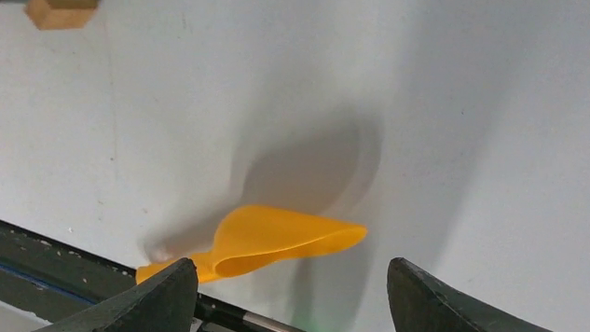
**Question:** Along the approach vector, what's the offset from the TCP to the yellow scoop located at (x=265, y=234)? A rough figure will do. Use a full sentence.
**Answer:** The forward distance from the fingertips along the tool axis to the yellow scoop located at (x=265, y=234) is 0.08 meters.

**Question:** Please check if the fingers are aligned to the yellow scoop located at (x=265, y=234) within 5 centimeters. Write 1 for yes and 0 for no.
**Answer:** 0

